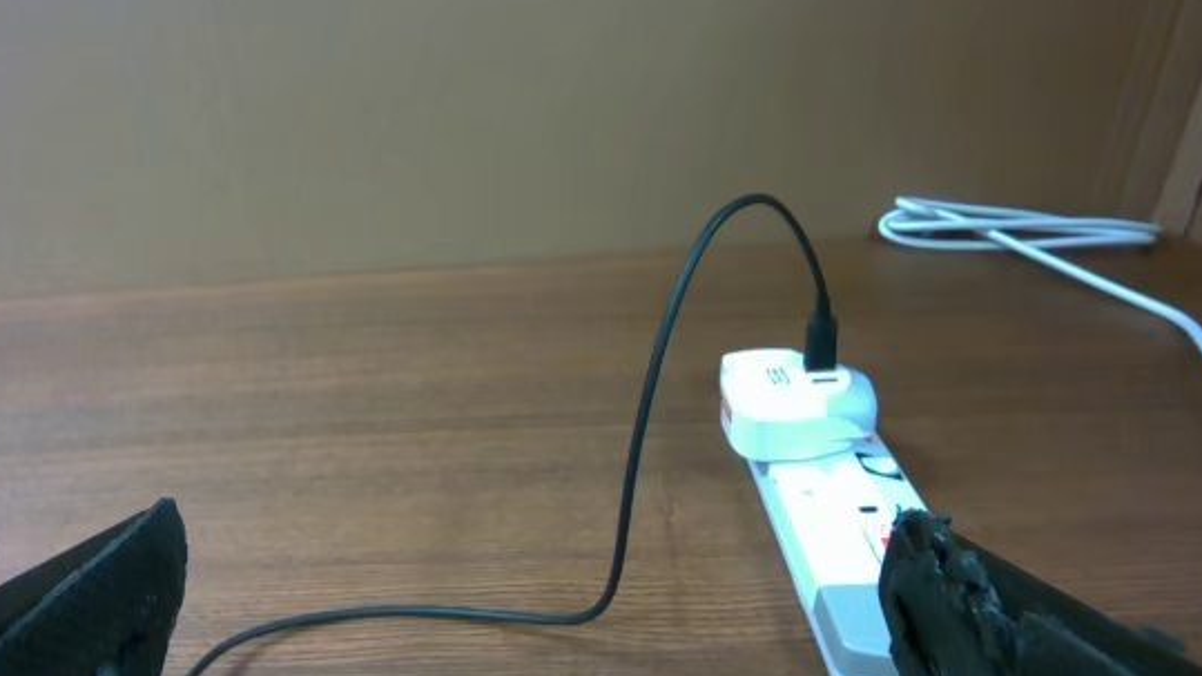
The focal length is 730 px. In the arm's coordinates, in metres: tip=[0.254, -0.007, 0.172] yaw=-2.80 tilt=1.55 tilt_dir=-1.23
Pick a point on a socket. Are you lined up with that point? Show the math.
Socket: pixel (835, 496)
Where the gripper would land if it went straight down: below the image
Error right in the image ≈ 0.121 m
Error up in the image ≈ 0.176 m
Image right, in the arm's axes = (cos(yaw), sin(yaw)) = (cos(-2.80), sin(-2.80)) = (-0.942, -0.335)
Image up, in the arm's axes = (-sin(yaw), cos(yaw)) = (0.335, -0.942)
Move = error right * image right + error up * image up = 0.121 * (-0.942, -0.335) + 0.176 * (0.335, -0.942) = (-0.055, -0.206) m
Goal = tip + move = (0.254, -0.007) + (-0.055, -0.206) = (0.199, -0.213) m
Distance to move = sqrt((-0.055)^2 + (-0.206)^2) = 0.213 m
Lined up (within 0.02 m)? 0.213 >= 0.02, so no
